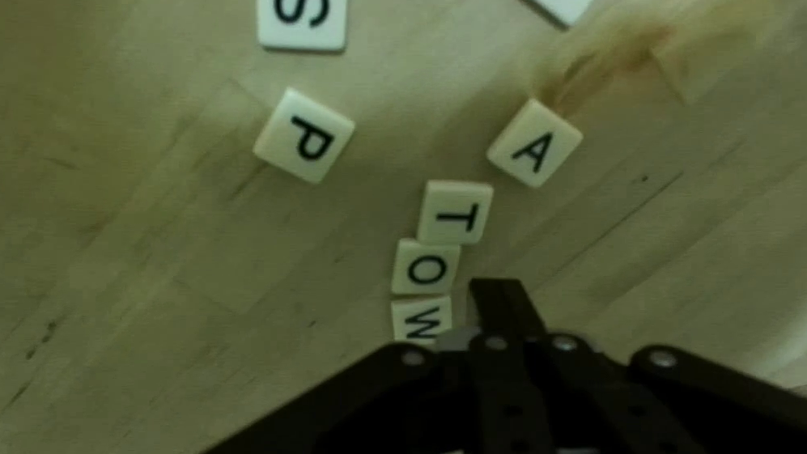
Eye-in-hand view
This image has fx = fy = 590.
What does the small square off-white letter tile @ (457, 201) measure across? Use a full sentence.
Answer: To grasp the small square off-white letter tile @ (457, 201), the gripper must open about 2.0 centimetres.
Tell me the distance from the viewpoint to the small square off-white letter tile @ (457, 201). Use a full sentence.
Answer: The camera's distance to the small square off-white letter tile @ (457, 201) comes out to 16.4 centimetres.
